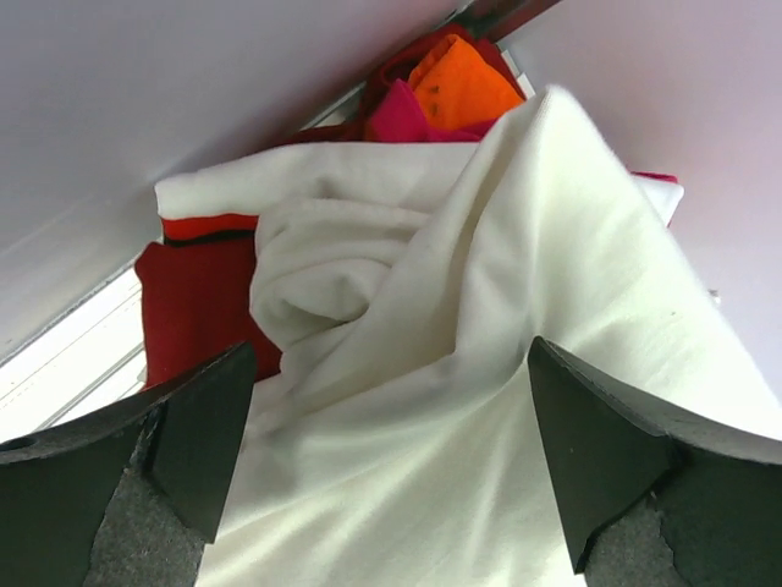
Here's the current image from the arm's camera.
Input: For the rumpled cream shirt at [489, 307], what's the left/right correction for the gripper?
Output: 28 mm to the right.
